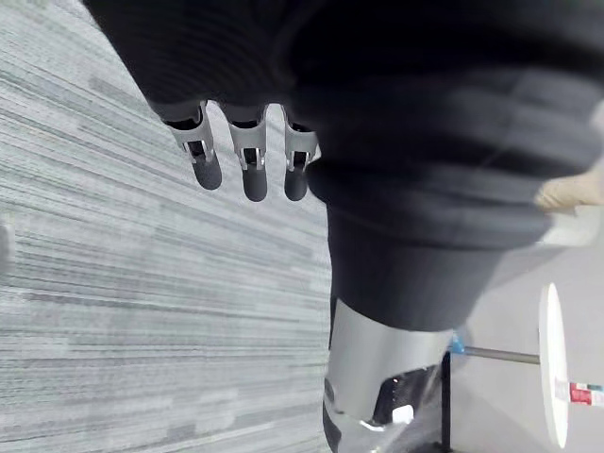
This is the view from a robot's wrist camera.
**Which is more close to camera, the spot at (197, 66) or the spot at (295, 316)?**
The spot at (197, 66).

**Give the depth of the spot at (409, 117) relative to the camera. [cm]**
5.2 centimeters.

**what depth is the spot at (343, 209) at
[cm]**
6.5 centimeters.

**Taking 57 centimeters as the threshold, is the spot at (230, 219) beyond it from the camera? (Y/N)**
Y.

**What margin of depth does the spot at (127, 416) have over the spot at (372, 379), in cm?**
45.6 centimeters.

